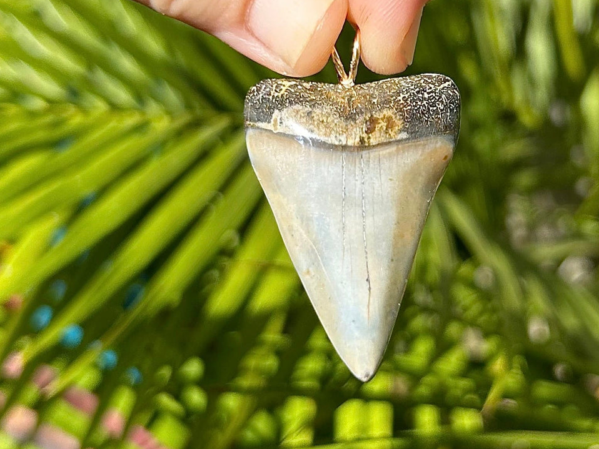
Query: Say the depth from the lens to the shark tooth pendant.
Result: around 16.7 centimetres
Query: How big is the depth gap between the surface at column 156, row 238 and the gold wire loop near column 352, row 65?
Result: around 3.5 centimetres
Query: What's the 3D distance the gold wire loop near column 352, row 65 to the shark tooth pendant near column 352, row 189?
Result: around 2.6 centimetres
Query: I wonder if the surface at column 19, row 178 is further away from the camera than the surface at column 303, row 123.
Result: yes
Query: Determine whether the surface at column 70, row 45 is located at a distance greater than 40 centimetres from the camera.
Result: no
